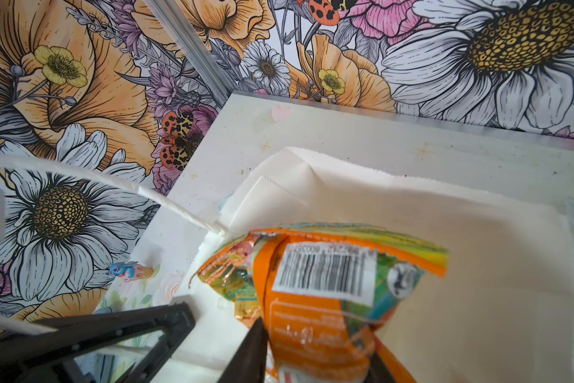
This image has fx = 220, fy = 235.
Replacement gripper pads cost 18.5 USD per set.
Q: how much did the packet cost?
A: Can't tell from the photo.
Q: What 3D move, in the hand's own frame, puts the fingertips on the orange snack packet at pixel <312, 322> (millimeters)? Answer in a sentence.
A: That's 4mm to the right, 24mm up and 14mm back.
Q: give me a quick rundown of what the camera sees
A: A shiny, mostly orange packet with a barcode is close to the camera, with black gripper parts at the bottom edge. Behind it are a white bag or sheet and a pale surface. The backdrop is a bold floral print with big white daisies and orange flowers.
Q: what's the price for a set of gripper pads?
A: 18.5 USD
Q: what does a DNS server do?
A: Translates domain names into IP addresses.
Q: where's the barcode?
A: It's on the front of the shiny packet, on a white label patch.
